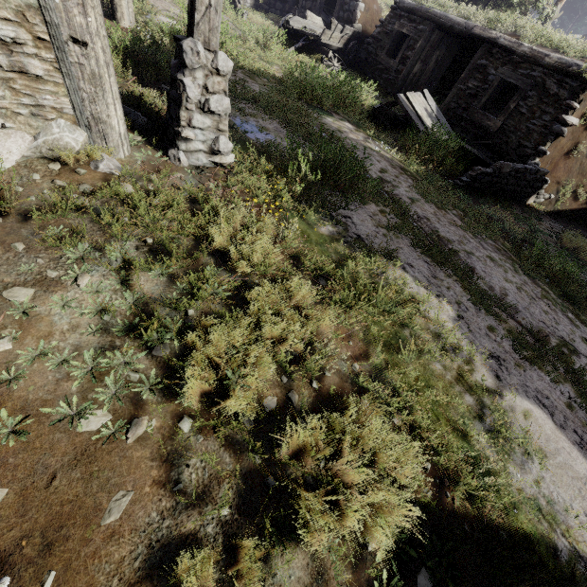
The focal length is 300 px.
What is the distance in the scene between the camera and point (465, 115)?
989cm

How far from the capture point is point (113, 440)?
178cm

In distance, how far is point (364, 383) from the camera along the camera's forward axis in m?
2.56

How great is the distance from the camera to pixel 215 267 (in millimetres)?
2788

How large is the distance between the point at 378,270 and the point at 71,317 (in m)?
2.99

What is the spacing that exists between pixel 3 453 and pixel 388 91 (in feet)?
49.8

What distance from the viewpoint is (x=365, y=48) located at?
1309 centimetres

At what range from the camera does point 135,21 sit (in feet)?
23.7

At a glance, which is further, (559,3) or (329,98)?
(559,3)

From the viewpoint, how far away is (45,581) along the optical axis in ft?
4.46

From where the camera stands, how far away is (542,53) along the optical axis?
26.6 ft

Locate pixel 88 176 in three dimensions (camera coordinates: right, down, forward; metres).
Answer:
(-2.15, -1.22, 3.18)

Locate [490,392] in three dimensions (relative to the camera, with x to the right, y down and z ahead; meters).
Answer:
(1.90, 0.95, 2.92)

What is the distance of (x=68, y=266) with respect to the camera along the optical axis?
7.94ft

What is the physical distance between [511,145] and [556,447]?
361 inches

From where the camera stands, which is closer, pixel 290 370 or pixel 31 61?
pixel 290 370

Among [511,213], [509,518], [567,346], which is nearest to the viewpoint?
[509,518]

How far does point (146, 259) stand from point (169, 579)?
2.23 metres

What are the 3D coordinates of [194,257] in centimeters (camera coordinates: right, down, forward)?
(-95, -34, 290)

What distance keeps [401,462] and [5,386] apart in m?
2.56

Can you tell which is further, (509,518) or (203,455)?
(509,518)

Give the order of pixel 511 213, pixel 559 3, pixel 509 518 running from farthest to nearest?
pixel 559 3, pixel 511 213, pixel 509 518

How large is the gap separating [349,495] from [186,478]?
1.00m
